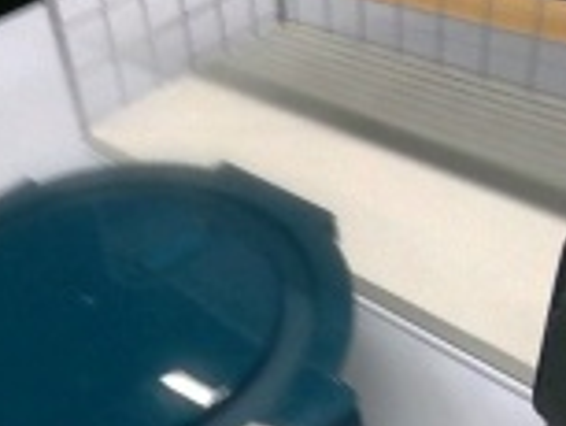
So which is further, point [534, 238] or point [194, 42]? Answer in a sentence. Of point [534, 238] and point [194, 42], the one sitting further away is point [194, 42].
Tell me how much more distant point [5, 46] is than point [264, 250]. Use cm. Answer in a sentence. Measured from the camera, point [5, 46] sits behind point [264, 250] by 30.5 cm.
What's the depth of point [253, 16] in this frame? Use cm. Answer in a sentence. From the lens, point [253, 16] is about 50.4 cm away.
